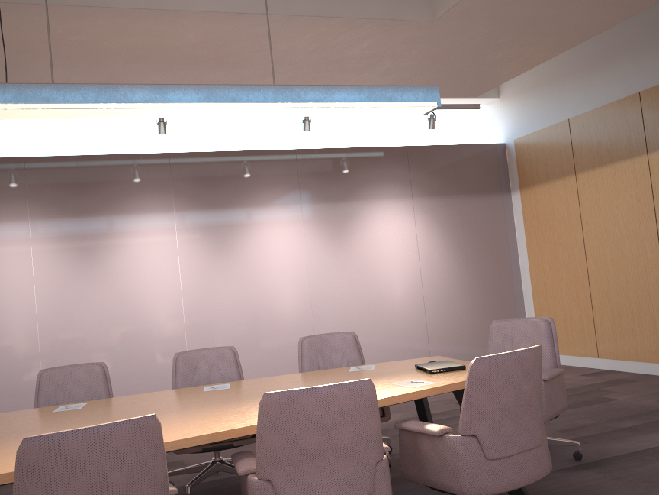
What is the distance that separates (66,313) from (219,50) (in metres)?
3.79

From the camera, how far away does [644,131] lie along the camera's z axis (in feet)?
24.0

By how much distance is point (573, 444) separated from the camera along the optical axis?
4.57 m

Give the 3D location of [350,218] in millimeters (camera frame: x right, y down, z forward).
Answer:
(264, -371, 8566)

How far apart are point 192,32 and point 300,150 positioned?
397cm

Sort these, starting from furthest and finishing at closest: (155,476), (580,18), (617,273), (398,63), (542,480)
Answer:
1. (617,273)
2. (398,63)
3. (580,18)
4. (542,480)
5. (155,476)

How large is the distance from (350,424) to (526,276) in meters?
7.12

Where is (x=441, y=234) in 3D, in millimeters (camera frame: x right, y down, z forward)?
(1481, -167, 9026)

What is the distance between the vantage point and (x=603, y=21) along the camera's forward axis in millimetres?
5153

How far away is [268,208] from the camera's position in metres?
8.18

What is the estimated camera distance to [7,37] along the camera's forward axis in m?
4.22

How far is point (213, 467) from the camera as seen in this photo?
4.68 metres

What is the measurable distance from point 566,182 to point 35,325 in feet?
21.1

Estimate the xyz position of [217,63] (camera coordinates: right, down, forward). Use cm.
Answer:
(-85, -140, 514)

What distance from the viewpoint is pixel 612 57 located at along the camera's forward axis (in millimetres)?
7656

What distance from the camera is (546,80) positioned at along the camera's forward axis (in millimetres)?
8660

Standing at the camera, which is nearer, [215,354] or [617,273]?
[215,354]

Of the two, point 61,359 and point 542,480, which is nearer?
point 542,480

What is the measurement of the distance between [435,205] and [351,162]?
1317 mm

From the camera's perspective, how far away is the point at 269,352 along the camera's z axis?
8.03 meters

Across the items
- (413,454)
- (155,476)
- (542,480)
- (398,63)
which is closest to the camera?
(155,476)

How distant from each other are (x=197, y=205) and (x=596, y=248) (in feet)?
15.5
